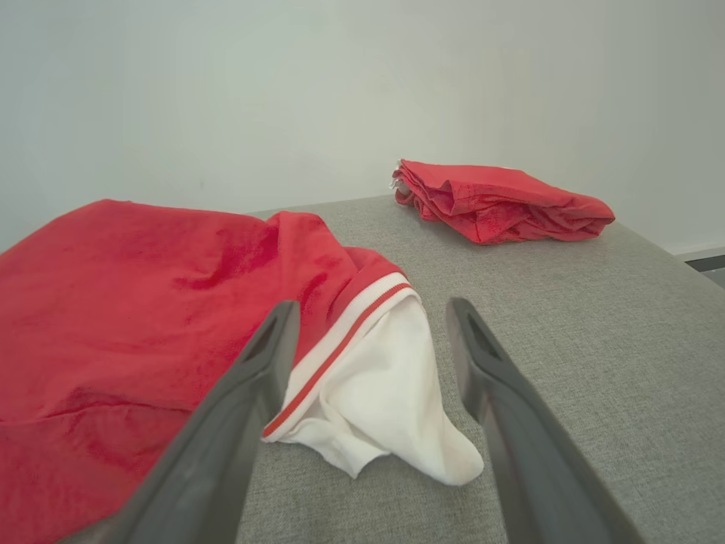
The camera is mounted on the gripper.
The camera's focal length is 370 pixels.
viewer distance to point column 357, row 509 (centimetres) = 14.7
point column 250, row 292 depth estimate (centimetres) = 19.9
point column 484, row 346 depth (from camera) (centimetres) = 9.2
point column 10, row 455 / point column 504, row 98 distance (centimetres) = 65.0
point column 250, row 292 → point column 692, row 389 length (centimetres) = 24.3
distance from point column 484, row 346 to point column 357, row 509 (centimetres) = 10.4
